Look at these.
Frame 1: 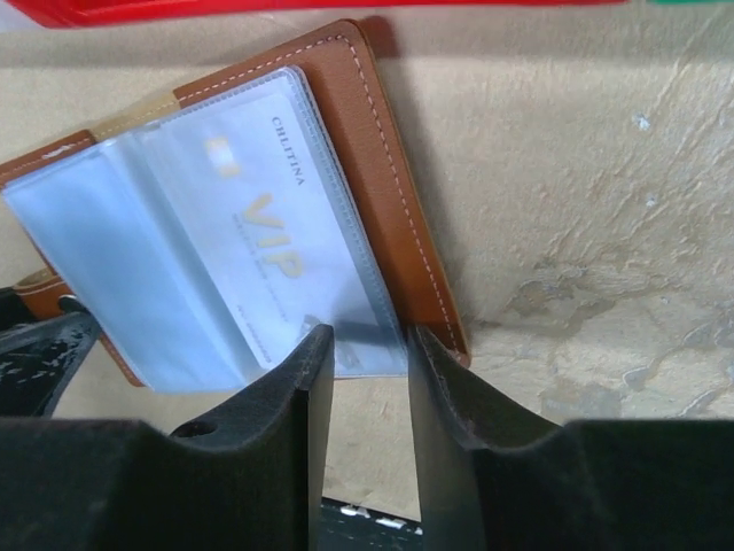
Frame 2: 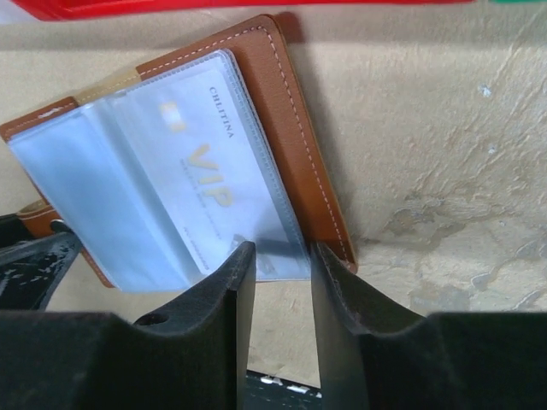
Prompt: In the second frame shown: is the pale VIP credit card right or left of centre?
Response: Left.

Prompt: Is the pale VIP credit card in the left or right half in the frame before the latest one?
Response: Left.

